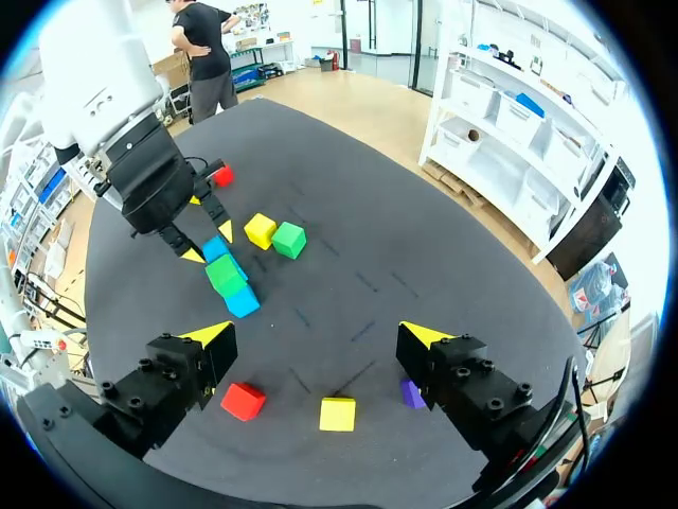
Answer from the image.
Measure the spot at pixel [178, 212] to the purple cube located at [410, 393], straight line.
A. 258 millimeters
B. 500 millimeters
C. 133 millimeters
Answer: A
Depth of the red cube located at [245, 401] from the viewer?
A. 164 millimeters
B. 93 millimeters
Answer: A
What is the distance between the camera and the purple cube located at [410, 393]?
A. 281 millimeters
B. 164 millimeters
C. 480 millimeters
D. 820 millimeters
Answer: B
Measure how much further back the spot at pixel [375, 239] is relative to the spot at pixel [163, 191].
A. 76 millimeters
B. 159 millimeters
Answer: B
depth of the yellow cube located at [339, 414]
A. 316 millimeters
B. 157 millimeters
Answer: B
